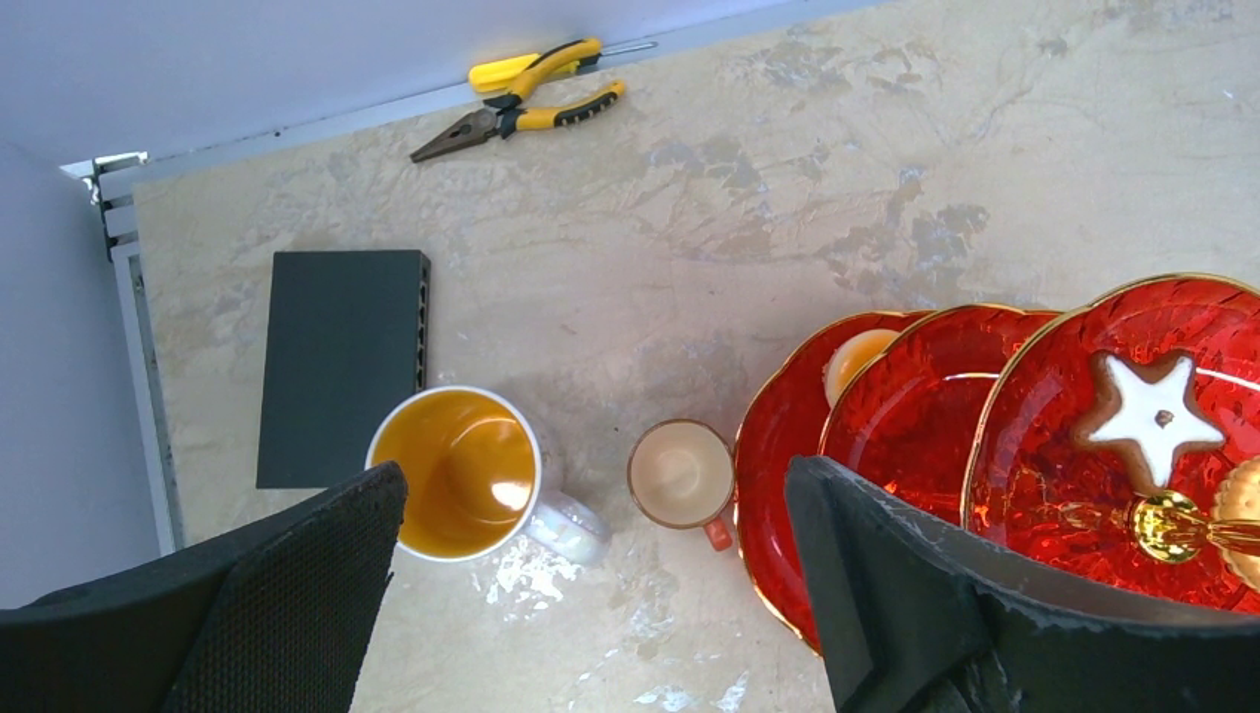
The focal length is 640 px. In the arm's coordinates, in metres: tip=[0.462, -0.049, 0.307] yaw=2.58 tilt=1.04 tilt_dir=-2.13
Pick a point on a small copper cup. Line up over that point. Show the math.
Small copper cup: pixel (679, 468)
Going straight down, the gripper lands at: (625, 488)
Gap right in the image ~ 0.034 m
Gap up in the image ~ 0.011 m
Image right, in the arm's axes = (cos(yaw), sin(yaw)) = (cos(2.58), sin(2.58)) = (-0.846, 0.533)
Image up, in the arm's axes = (-sin(yaw), cos(yaw)) = (-0.533, -0.846)
Move = gap right * image right + gap up * image up = 0.034 * (-0.846, 0.533) + 0.011 * (-0.533, -0.846) = (-0.035, 0.009) m
New position = tip + move = (0.462, -0.049) + (-0.035, 0.009) = (0.427, -0.040) m
Length of the move = sqrt((-0.035)**2 + 0.009**2) = 0.036 m
Lined up before moving (within 0.02 m)? 0.036 >= 0.02, so no
